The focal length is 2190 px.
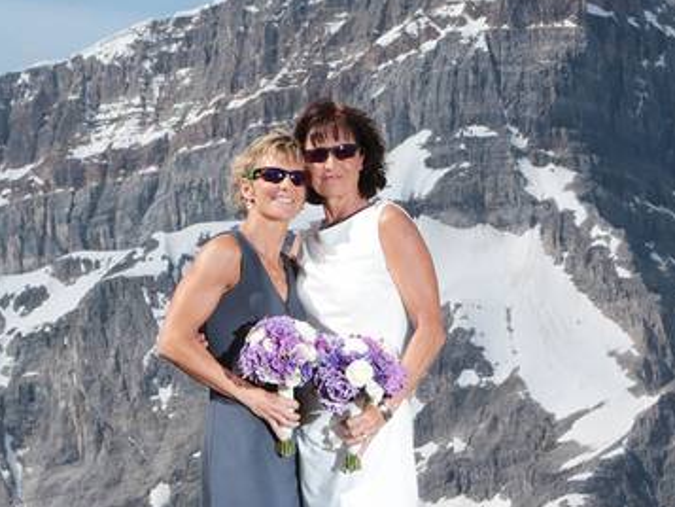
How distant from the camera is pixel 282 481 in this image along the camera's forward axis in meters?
15.0

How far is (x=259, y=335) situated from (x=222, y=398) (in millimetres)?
687

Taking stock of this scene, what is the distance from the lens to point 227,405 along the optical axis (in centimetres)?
1524

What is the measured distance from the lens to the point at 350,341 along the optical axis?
49.1 feet

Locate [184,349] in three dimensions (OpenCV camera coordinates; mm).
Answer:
(-1053, 657, 15071)

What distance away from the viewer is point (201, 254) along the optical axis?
15.2 metres

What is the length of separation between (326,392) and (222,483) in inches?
39.9

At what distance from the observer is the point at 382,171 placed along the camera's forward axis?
52.7 ft

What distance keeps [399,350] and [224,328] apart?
1.25 meters

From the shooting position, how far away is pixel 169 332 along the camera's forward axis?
15158mm

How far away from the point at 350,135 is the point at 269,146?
1.97 ft

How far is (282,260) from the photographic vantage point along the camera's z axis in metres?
15.8

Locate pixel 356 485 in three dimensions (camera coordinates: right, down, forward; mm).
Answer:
(130, 1591, 15095)

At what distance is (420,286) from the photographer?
15.4m

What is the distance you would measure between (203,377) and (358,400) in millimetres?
1082

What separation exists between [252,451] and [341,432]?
624 mm

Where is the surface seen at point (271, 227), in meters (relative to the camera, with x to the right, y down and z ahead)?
(-0.47, -0.18, 15.46)

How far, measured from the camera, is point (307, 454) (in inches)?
597
